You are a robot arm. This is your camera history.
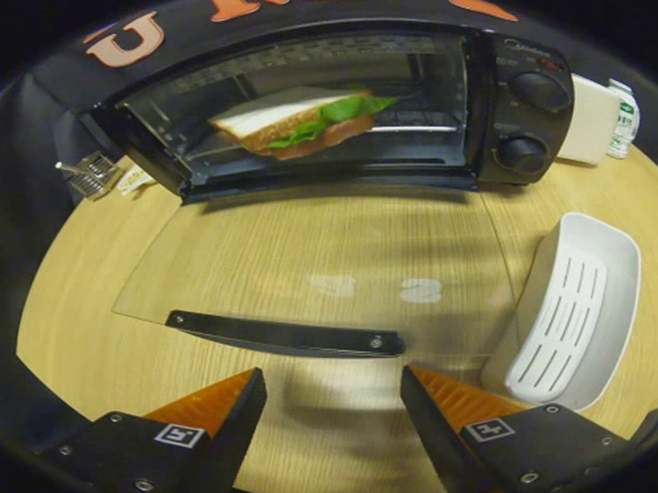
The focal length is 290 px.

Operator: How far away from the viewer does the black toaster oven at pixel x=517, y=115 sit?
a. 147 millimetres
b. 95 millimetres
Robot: a
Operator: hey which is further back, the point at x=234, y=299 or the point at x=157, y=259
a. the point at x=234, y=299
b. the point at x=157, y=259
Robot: b
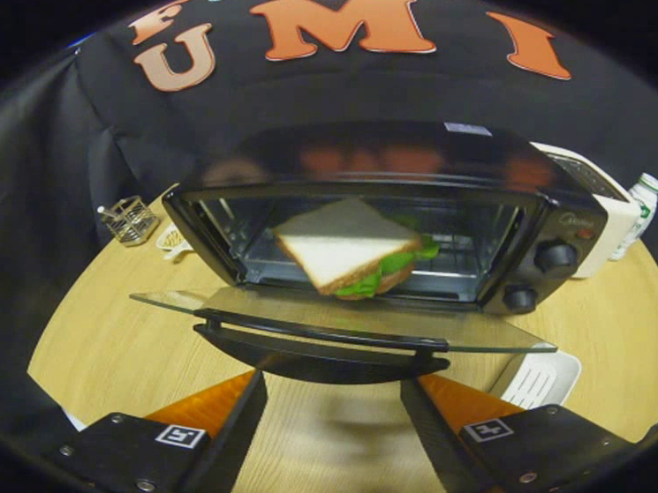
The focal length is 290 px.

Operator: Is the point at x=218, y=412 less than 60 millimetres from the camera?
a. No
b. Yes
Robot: a
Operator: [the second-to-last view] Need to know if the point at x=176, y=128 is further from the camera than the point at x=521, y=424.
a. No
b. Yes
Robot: b
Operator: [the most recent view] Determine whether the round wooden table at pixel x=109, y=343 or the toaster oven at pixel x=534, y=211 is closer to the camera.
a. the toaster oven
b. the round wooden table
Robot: a
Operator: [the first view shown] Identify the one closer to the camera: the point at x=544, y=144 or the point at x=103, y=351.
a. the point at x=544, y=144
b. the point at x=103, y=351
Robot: a
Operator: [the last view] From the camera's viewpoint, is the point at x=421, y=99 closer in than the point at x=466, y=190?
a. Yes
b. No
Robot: b
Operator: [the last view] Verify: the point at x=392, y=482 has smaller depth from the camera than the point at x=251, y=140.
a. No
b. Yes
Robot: b
